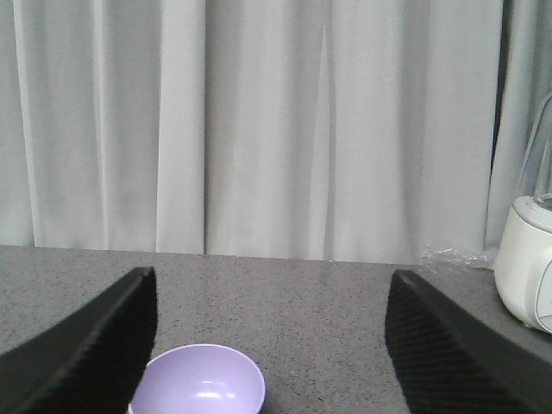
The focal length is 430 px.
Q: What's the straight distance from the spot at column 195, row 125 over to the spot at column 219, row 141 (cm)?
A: It's about 6.2 centimetres.
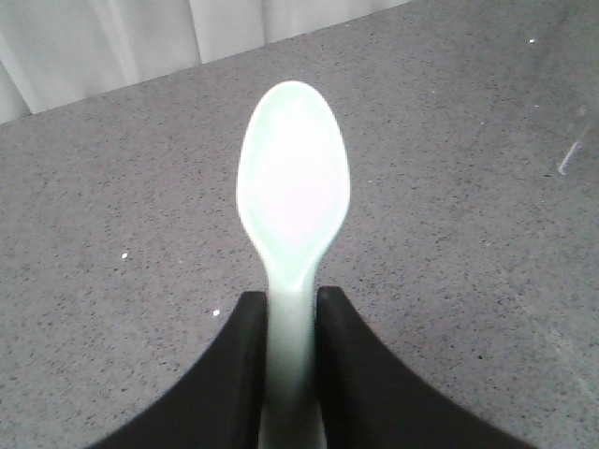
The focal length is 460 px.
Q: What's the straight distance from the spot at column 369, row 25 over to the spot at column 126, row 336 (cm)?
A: It's about 53.6 centimetres.
